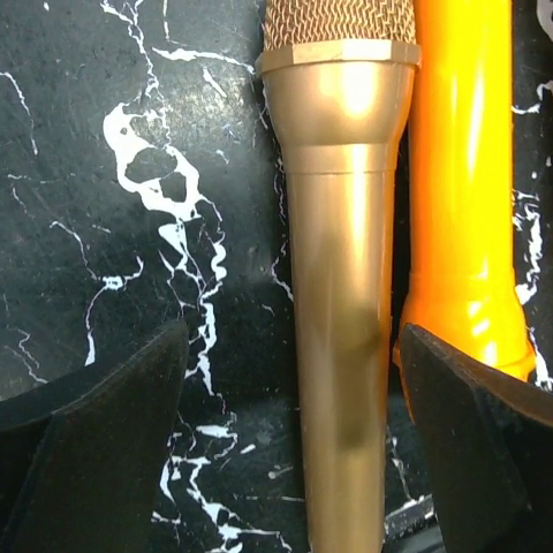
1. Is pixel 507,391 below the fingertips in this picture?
yes
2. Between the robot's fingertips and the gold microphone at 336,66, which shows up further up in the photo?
the gold microphone at 336,66
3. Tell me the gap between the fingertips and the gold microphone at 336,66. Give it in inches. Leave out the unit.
3.2
